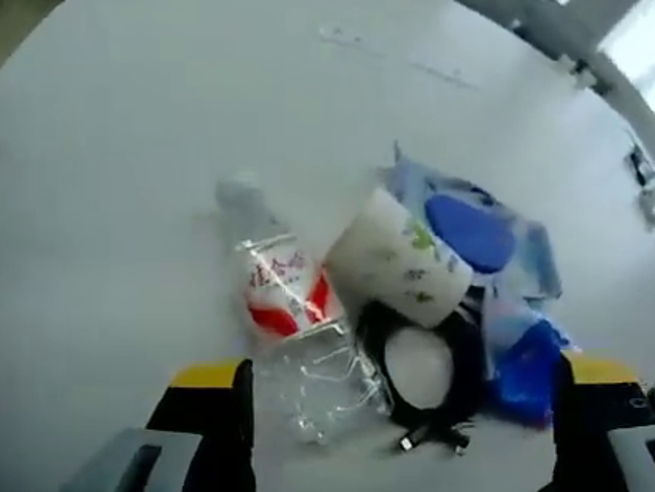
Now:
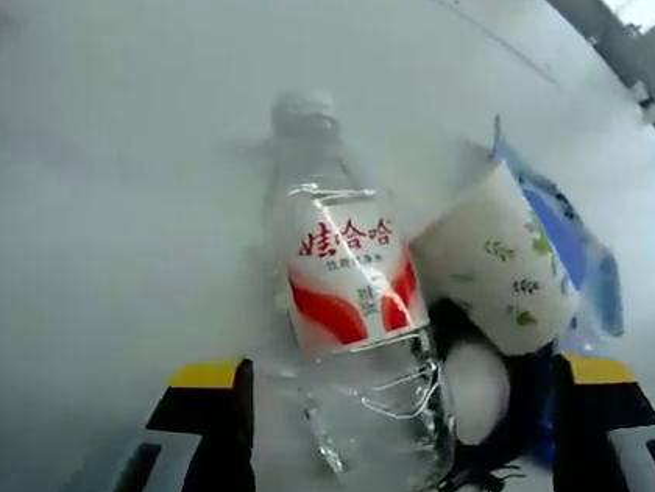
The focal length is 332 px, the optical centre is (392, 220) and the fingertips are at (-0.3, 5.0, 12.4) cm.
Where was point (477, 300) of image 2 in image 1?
[384, 291]
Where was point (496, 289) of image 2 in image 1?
[393, 281]
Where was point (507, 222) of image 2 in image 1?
[385, 232]
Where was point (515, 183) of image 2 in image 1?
[397, 198]
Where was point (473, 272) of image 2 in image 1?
[372, 272]
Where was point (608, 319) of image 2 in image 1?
[545, 282]
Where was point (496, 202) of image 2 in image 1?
[375, 218]
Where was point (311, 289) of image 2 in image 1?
[260, 307]
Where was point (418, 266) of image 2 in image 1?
[331, 276]
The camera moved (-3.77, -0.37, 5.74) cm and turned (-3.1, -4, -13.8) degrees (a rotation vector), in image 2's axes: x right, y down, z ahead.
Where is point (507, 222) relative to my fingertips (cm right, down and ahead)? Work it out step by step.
In image 1: (385, 232)
Lens distortion: small
Without the rotation = (385, 232) rotated by (3.1, 4, 13.8) degrees = (407, 215)
Shift in x = 407 - 507 = -100 px
Pixels from centre = 407 - 392 = 15 px
Depth = (focal length × move right - pixels from centre × move ahead) / shift = (332 × (-3.77) - 15 × 5.74) / (-100) = (-1251.64 - 86.1) / (-100) = -1337.74 / (-100) = 13.4 cm
Right of the camera ≈ 4.8 cm
Down from the camera ≈ 0.1 cm
Offset = (right, down, depth) - fingertips = (4.8, 0.1, 13.4) - (-0.3, 5.0, 12.4) = (5.1, -4.9, 1.0) cm
Between the fingers? no
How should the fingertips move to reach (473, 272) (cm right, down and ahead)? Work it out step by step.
In image 1: (372, 272)
Lens distortion: small
Without the rotation = (372, 272) rotated by (3.1, 4, 13.8) degrees = (385, 250)
Shift in x = 385 - 473 = -88 px
Pixels from centre = 385 - 392 = -7 px
Depth = (focal length × move right - pixels from centre × move ahead) / shift = (332 × (-3.77) - (-7) × 5.74) / (-88) = (-1251.64 - (-40.18)) / (-88) = -1211.46 / (-88) = 13.8 cm
Right of the camera = (x - centre x) × depth / focal length = (473 - 392) × 13.8 / 332 = 3.4 cm
Down from the camera = (y - centre y) × depth / focal length = (272 - 220) × 13.8 / 332 = 2.2 cm
Offset = (right, down, depth) - fingertips = (3.4, 2.2, 13.8) - (-0.3, 5.0, 12.4) = (3.7, -2.8, 1.4) cm
Between the fingers? no
